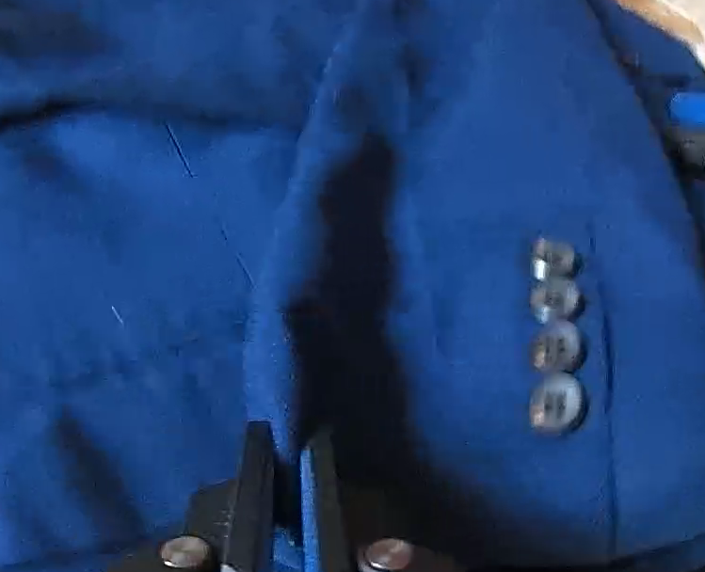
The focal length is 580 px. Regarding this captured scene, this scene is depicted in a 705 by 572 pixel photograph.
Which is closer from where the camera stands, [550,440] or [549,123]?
[550,440]

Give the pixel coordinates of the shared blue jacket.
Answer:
(78, 250)

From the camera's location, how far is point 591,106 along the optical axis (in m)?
0.19

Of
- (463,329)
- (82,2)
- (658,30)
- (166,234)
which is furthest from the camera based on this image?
(658,30)

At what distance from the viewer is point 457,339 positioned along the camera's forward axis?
14.9cm

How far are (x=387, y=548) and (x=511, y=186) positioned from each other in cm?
12.8

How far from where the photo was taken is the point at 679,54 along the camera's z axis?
30.0 centimetres

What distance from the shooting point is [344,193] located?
0.17 metres

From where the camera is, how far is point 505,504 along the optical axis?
12.3cm

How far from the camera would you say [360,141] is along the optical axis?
0.624 feet

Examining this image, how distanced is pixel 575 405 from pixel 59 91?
0.20m

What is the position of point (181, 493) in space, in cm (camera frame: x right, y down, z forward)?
(-3.8, 4.7, 12.2)

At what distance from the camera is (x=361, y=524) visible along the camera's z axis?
0.283 ft

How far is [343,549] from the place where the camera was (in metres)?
0.08

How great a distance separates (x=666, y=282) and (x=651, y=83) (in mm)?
188

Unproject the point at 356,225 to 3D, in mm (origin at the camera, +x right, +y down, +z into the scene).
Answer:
(1, -18, 169)

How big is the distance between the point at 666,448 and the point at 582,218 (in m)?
0.07

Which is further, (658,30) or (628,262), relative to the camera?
(658,30)
